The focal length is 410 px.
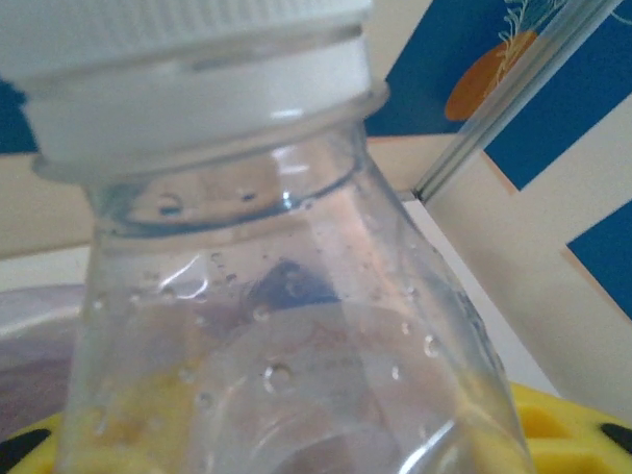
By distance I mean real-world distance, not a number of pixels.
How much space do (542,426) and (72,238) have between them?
503 mm

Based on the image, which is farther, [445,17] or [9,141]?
[445,17]

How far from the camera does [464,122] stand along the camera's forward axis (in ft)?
2.25

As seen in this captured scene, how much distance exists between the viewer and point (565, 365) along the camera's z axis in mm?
667

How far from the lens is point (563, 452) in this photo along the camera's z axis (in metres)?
0.06

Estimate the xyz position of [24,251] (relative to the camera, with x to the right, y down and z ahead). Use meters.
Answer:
(-0.316, 0.016, 0.440)

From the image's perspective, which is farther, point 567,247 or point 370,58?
point 567,247

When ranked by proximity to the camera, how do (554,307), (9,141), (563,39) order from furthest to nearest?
(554,307)
(563,39)
(9,141)

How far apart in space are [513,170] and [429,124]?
174 mm

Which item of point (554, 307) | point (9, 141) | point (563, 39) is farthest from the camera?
point (554, 307)

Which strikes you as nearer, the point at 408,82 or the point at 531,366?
the point at 408,82

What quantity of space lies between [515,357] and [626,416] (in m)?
0.18

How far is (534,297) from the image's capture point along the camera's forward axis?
2.257 ft

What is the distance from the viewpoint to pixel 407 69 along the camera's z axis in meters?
0.50

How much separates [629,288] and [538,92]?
0.32m

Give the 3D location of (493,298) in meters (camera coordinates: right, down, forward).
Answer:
(0.325, 0.113, 0.750)

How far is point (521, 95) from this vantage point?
2.097 feet

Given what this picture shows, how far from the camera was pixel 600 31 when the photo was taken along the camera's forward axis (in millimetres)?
553

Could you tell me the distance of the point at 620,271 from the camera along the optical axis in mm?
585

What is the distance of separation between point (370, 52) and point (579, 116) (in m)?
0.36

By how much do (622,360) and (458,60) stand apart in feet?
1.64

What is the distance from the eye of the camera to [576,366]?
654 mm

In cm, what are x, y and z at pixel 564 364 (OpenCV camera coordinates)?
(40.9, 20.9, 66.9)
